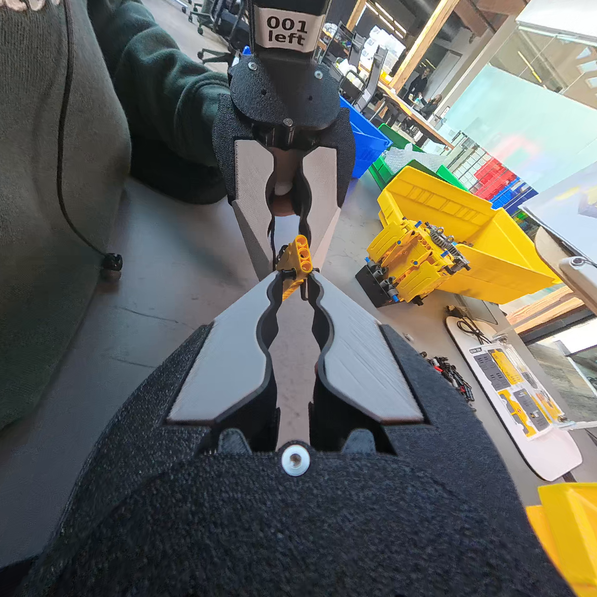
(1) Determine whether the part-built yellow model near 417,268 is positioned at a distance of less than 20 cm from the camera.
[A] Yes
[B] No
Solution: [B] No
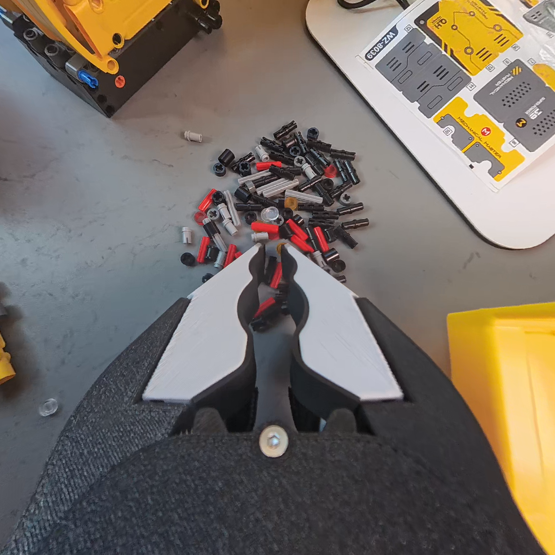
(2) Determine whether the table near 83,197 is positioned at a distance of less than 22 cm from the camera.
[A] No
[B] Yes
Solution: [B] Yes
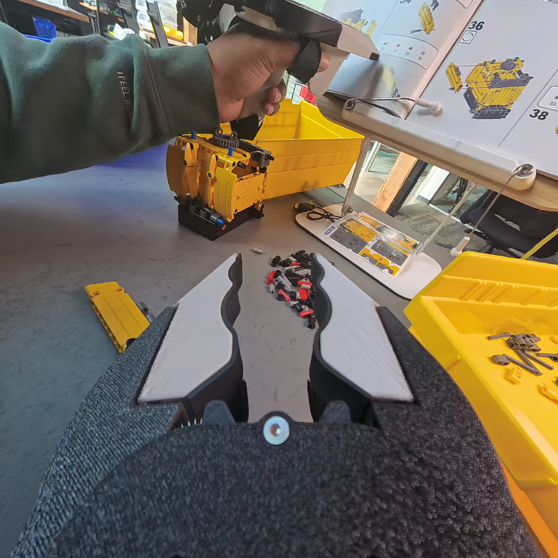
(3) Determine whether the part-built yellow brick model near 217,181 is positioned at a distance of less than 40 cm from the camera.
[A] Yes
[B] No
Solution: [A] Yes
